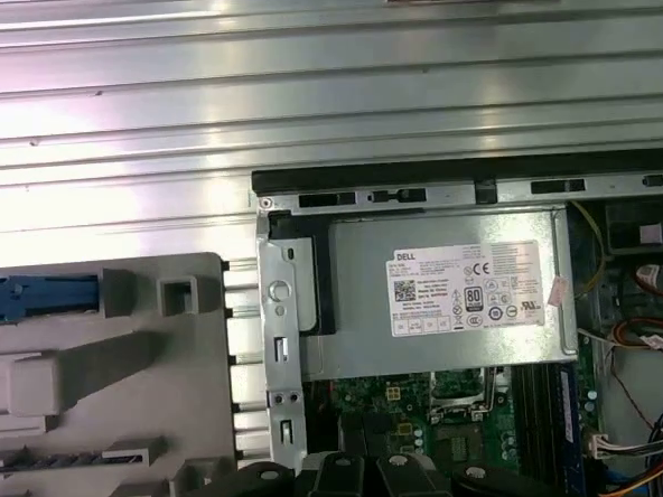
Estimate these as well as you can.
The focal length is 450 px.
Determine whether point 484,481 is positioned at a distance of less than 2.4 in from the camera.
no
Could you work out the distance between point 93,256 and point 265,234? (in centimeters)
23.9 cm
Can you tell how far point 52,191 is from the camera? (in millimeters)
377 mm
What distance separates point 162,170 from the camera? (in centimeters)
38.0 cm
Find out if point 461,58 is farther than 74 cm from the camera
no
